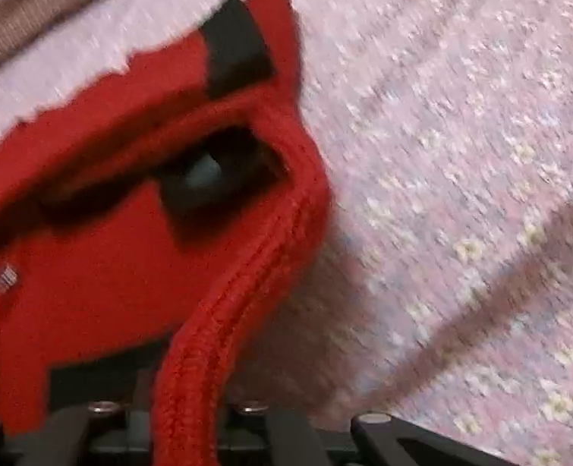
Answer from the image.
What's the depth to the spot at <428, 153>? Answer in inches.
About 10.2 inches
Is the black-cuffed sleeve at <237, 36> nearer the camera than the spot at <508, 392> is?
No
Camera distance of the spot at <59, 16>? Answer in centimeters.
About 72.6 centimeters
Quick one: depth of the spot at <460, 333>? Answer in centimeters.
About 19.9 centimeters
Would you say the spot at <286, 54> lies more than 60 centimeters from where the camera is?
No
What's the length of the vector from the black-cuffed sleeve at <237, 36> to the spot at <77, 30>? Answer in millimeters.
About 420 millimeters
